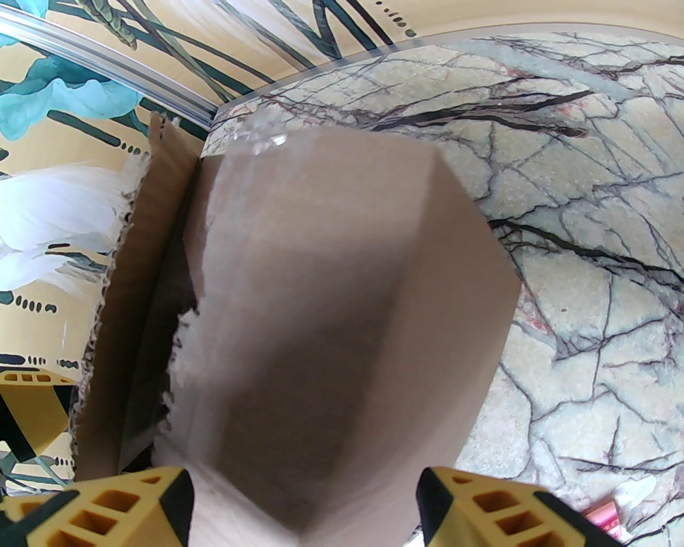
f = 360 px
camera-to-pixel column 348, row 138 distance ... 4in
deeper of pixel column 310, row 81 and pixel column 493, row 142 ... pixel column 310, row 81
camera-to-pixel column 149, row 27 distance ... 14in
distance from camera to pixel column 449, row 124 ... 10in
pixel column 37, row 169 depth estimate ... 16in
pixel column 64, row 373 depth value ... 18in
